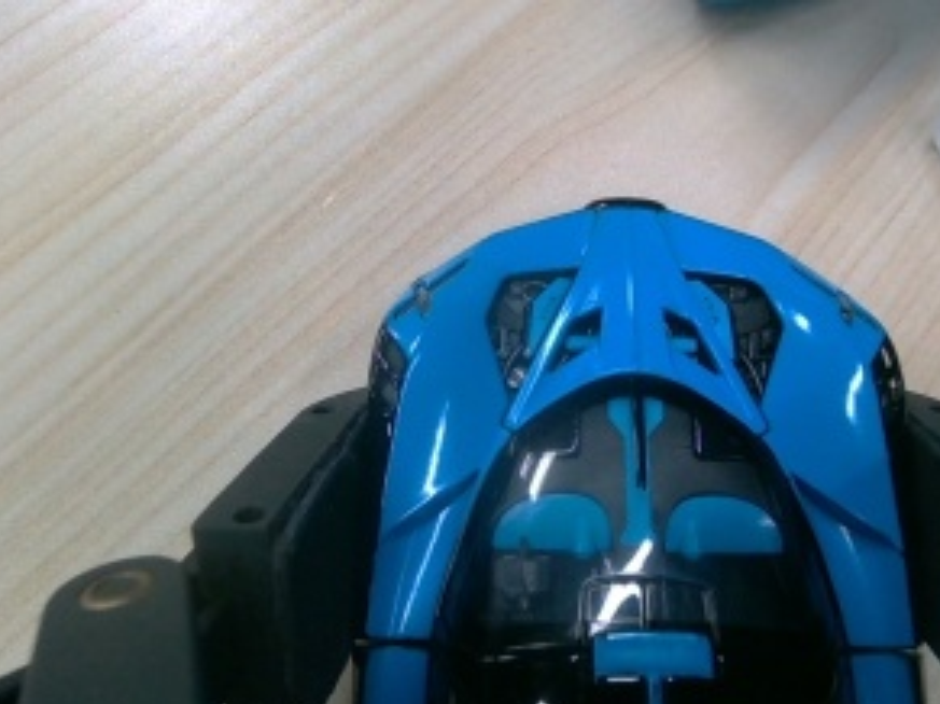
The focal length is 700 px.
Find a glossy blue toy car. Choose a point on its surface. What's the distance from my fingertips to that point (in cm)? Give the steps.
Where the fingertips would meet: at (615, 434), depth: about 11.4 cm
Glossy blue toy car: at (637, 618), depth: about 6.9 cm
Ahead = object depth - fingertip depth = 6.9 - 11.4 = -4.5 cm
Right of the fingertips: about -0.2 cm
Down from the fingertips: about 1.5 cm
Total distance = sqrt(ahead^2 + right^2 + down^2) = sqrt((-4.5)^2 + (-0.2)^2 + 1.5^2) = 4.7 cm
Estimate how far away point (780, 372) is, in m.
0.081
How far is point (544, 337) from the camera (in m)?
0.081
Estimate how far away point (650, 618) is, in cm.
6.9
